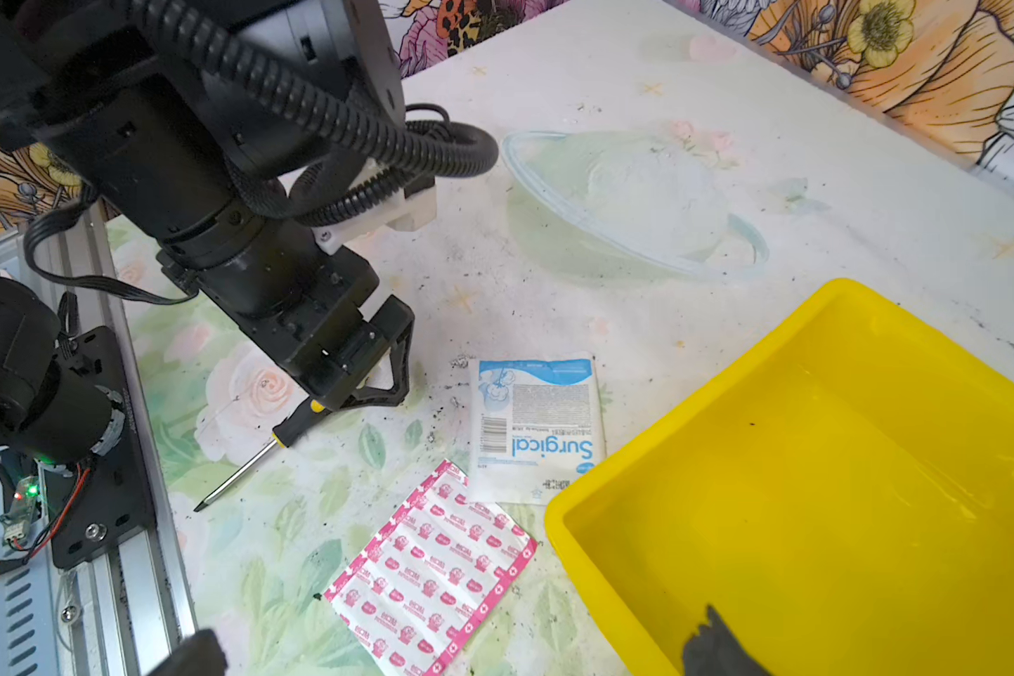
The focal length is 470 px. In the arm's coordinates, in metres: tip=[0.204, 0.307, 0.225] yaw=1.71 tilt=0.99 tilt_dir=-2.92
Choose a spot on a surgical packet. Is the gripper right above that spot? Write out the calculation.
Surgical packet: at (535, 400)
Spot straight below the gripper: (498, 663)
Error right in the image ≈ 0.036 m
Error up in the image ≈ 0.158 m
Image right, in the arm's axes = (cos(yaw), sin(yaw)) = (cos(1.71), sin(1.71)) = (-0.139, 0.990)
Image up, in the arm's axes = (-sin(yaw), cos(yaw)) = (-0.990, -0.139)
Move = error right × image right + error up × image up = 0.036 × (-0.139, 0.990) + 0.158 × (-0.990, -0.139) = (-0.161, 0.014) m
Target = tip + move = (0.204, 0.307) + (-0.161, 0.014) = (0.043, 0.321) m
Distance to move = √((-0.161)² + 0.014²) = 0.162 m
Lined up (within 0.02 m)? 0.162 ≥ 0.02, so no
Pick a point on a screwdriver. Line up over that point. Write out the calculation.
Screwdriver: at (306, 415)
Spot straight below the gripper: (498, 663)
Error right in the image ≈ -0.135 m
Error up in the image ≈ 0.154 m
Image right, in the arm's axes = (cos(yaw), sin(yaw)) = (cos(1.71), sin(1.71)) = (-0.139, 0.990)
Image up, in the arm's axes = (-sin(yaw), cos(yaw)) = (-0.990, -0.139)
Move = error right × image right + error up × image up = -0.135 × (-0.139, 0.990) + 0.154 × (-0.990, -0.139) = (-0.134, -0.155) m
Target = tip + move = (0.204, 0.307) + (-0.134, -0.155) = (0.070, 0.152) m
Distance to move = √((-0.134)² + (-0.155)²) = 0.205 m
Already lined up (within 0.02 m)? 0.205 ≥ 0.02, so no
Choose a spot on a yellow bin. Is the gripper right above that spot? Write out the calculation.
Yellow bin: at (901, 523)
Spot straight below the gripper: (498, 663)
Error right in the image ≈ 0.249 m
Error up in the image ≈ 0.067 m
Image right, in the arm's axes = (cos(yaw), sin(yaw)) = (cos(1.71), sin(1.71)) = (-0.139, 0.990)
Image up, in the arm's axes = (-sin(yaw), cos(yaw)) = (-0.990, -0.139)
Move = error right × image right + error up × image up = 0.249 × (-0.139, 0.990) + 0.067 × (-0.990, -0.139) = (-0.101, 0.237) m
Target = tip + move = (0.204, 0.307) + (-0.101, 0.237) = (0.103, 0.544) m
Distance to move = √((-0.101)² + 0.237²) = 0.258 m
Lined up (within 0.02 m)? 0.258 ≥ 0.02, so no
